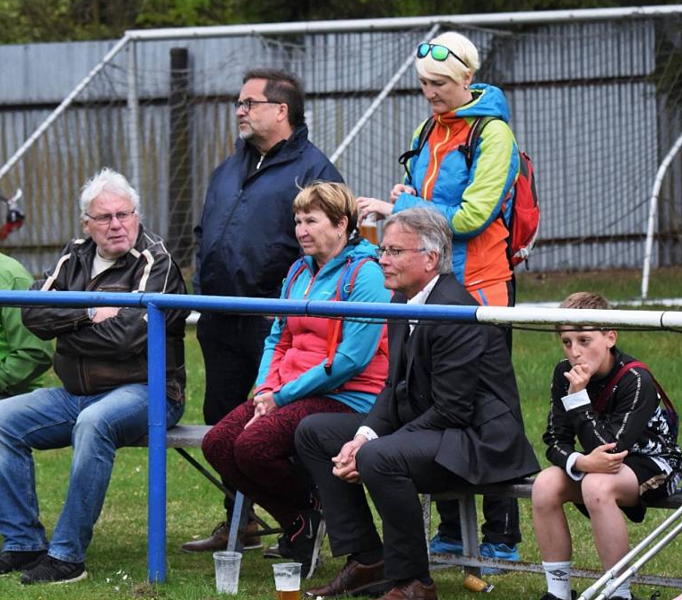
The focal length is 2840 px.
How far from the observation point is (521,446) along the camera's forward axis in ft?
33.0

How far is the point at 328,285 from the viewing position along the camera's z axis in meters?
11.2

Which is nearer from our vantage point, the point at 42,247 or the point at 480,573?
the point at 480,573

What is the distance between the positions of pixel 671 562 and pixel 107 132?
1635 cm

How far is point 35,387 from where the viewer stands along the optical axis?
1276 centimetres

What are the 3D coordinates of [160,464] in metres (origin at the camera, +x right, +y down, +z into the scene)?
(-0.68, 0.62, 10.67)

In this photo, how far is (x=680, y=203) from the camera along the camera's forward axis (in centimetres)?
2522

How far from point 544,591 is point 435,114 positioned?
2.06 m

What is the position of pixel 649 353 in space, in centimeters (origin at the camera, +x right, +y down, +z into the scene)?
(210, 36, 1937)

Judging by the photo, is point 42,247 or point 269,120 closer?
point 269,120

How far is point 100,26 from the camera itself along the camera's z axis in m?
37.4

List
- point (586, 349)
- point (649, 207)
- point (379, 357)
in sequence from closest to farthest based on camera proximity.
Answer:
point (586, 349) → point (379, 357) → point (649, 207)

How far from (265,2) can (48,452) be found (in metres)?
12.4

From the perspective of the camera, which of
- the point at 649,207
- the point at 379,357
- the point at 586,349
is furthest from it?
the point at 649,207

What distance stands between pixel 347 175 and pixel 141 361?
46.4 feet

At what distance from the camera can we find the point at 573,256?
26642 mm

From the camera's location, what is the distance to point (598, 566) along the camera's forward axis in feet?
37.9

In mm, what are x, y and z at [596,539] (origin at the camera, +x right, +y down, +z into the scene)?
(838, 786, 9327)

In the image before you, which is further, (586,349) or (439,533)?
(439,533)

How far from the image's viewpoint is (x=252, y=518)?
12717 mm

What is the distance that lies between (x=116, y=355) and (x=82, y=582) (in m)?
0.95

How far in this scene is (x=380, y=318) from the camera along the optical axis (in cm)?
974

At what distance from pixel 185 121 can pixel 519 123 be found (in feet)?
10.4
